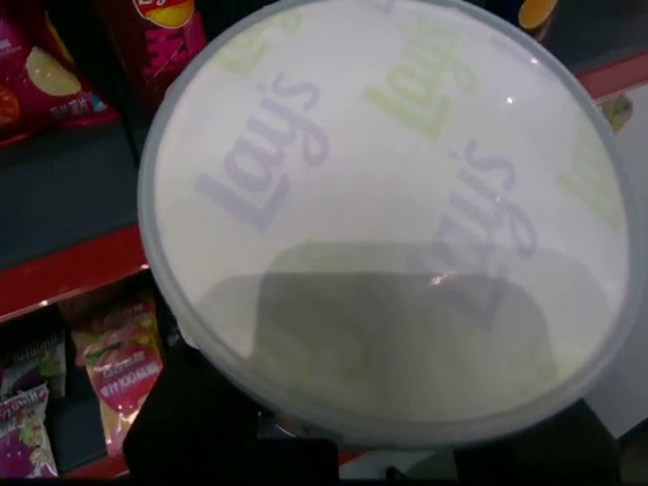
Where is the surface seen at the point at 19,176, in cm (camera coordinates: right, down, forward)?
(-29.9, -6.6, 42.1)

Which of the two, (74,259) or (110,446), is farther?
(110,446)

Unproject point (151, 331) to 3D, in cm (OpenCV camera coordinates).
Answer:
(-28.8, 15.0, 72.5)

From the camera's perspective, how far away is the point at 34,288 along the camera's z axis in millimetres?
345

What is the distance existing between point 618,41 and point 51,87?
62.4 cm

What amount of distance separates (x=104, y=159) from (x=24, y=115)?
0.322 feet

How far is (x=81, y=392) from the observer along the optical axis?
692mm

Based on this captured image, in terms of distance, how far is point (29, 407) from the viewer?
0.648 m

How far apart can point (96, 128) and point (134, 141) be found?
0.056m

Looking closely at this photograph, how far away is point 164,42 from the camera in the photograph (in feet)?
0.997

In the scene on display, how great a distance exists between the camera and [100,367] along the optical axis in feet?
2.226

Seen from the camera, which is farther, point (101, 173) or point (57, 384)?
point (57, 384)

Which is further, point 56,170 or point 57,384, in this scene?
point 57,384

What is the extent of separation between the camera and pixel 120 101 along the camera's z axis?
1.605 ft

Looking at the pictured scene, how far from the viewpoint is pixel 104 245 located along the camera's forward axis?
35.6 centimetres

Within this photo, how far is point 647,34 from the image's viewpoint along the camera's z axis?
1.706ft

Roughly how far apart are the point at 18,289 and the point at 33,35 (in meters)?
0.258
